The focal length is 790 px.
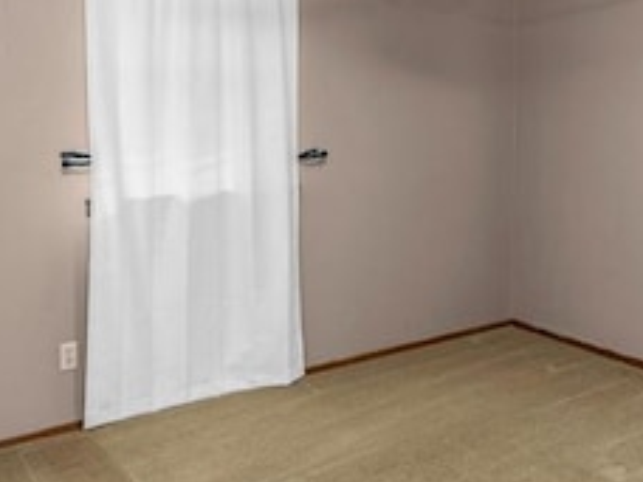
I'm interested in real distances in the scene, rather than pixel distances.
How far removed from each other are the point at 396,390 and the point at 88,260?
1.58 meters

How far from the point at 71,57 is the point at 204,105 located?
2.00 ft

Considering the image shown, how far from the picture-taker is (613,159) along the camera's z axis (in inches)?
166

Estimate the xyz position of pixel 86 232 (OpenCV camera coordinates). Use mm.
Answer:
(-996, -62, 3502)

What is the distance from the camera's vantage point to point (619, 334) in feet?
14.1

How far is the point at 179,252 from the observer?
3.66 meters

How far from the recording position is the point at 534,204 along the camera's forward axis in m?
4.76

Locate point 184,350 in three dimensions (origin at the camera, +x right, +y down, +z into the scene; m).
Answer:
(-0.61, 0.47, 3.76)

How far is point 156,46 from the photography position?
11.4 feet

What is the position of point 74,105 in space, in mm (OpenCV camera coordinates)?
(-1035, -591, 3381)

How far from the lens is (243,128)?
12.3 ft

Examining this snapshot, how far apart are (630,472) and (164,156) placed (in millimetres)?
2300

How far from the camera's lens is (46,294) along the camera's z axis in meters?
3.47

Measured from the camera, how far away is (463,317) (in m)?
4.81

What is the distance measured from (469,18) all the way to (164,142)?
2039mm

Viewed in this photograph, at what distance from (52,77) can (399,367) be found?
7.43ft

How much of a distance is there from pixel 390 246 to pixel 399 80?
0.93 meters

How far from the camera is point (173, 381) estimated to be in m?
3.76
